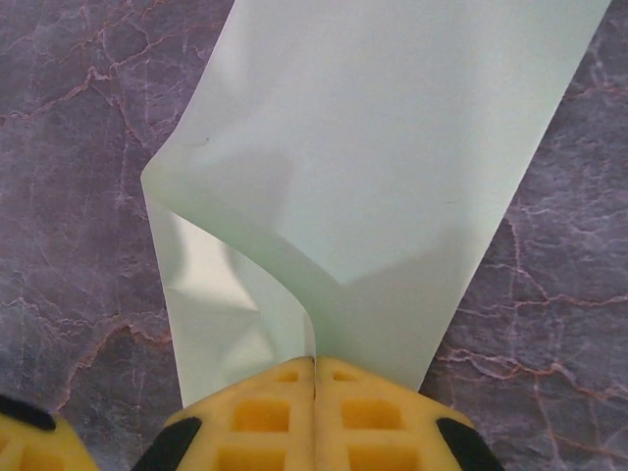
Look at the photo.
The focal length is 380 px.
Is point column 465, row 447 more distant from the camera than 2 centimetres? yes
Is point column 527, row 20 more distant from the camera than 20 centimetres? no
Is point column 601, row 379 more distant from the camera than 4 centimetres? yes
Is point column 100, row 286 more distant from the camera than 30 centimetres? no
Is point column 62, row 122 more distant from the camera than 9 centimetres? yes
Is point column 183, row 276 more distant from the camera than 4.6 centimetres? yes
